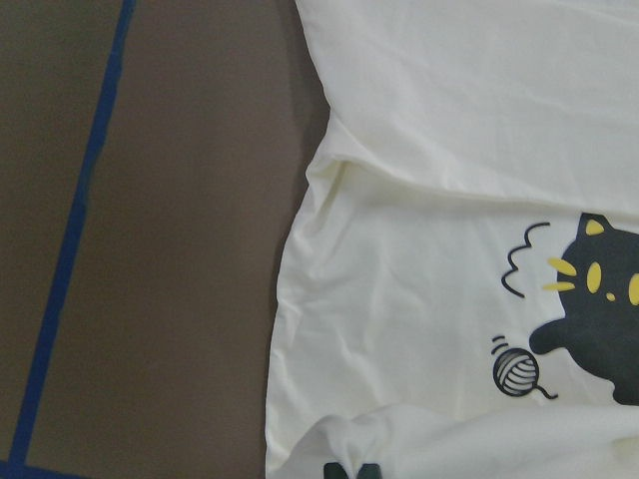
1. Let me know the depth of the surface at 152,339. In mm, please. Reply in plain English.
It's about 290 millimeters away.
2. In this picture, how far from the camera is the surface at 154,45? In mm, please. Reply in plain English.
Depth: 303 millimeters.
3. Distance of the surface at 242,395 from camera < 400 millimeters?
Yes
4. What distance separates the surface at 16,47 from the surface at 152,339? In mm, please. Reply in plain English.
Somewhere around 207 millimeters.
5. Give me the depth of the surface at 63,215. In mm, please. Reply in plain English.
Its depth is about 290 millimeters.
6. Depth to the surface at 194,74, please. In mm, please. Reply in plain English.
Maybe 303 millimeters.
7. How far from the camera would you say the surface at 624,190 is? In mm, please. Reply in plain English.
Close to 318 millimeters.
